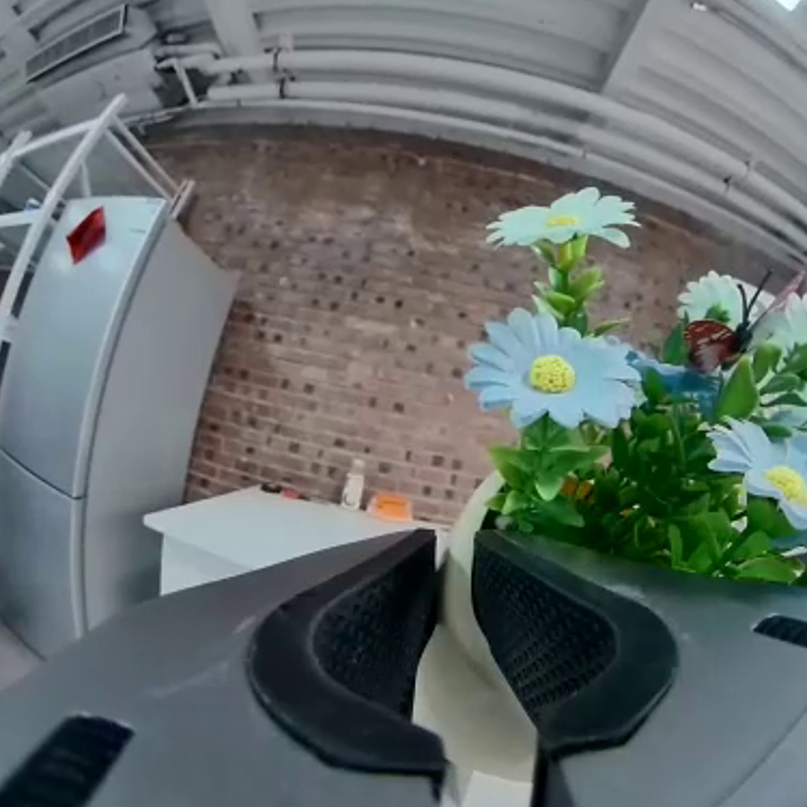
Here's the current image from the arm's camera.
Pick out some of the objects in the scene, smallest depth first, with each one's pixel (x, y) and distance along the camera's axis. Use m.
- small white bottle: [354, 485], 1.071 m
- orange object: [388, 506], 1.074 m

